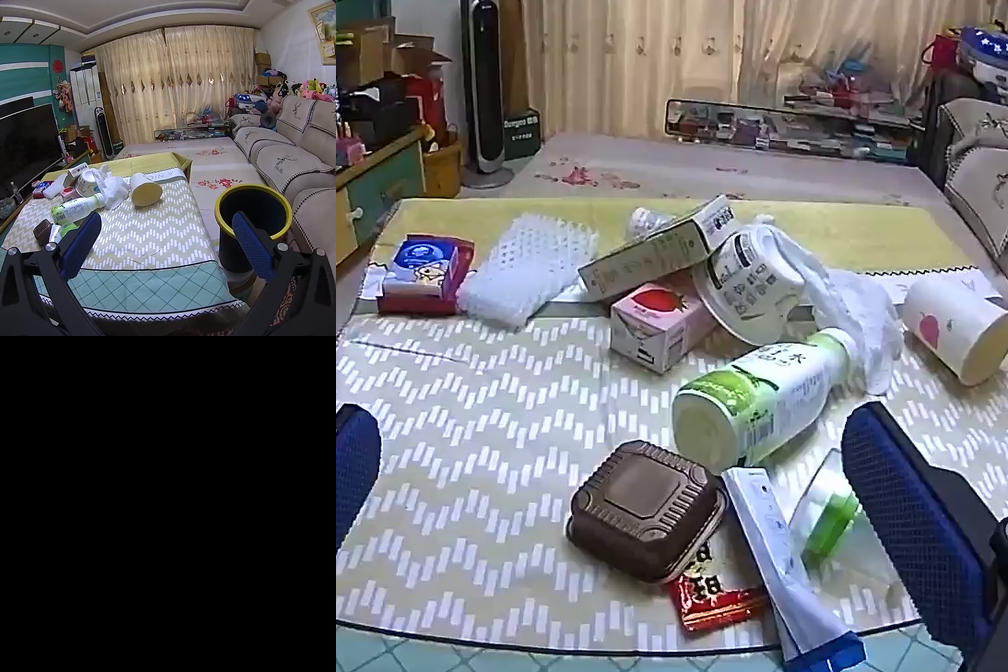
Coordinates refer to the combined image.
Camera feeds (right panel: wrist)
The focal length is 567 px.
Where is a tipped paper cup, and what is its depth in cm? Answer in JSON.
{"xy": [959, 330], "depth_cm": 37.4}
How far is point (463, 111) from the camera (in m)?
2.650
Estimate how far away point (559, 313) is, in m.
0.477
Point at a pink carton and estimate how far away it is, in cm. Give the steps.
Pixel: (660, 326)
Opposite edges: (621, 355), (686, 297)
Span in pixels = √((686 - 621)² + (355 - 297)²) = 87 px
Physical span ≈ 6.6 cm
Depth = focal length · physical span / span in pixels = 567 · 6.6 / 87 = 43.0 cm
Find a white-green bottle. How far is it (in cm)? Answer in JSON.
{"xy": [761, 400], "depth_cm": 30.3}
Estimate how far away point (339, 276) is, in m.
1.882
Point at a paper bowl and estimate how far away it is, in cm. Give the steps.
Pixel: (752, 287)
Opposite edges: (722, 245), (784, 331)
Span in pixels = √((784 - 722)² + (331 - 245)²) = 106 px
Physical span ≈ 8.4 cm
Depth = focal length · physical span / span in pixels = 567 · 8.4 / 106 = 44.9 cm
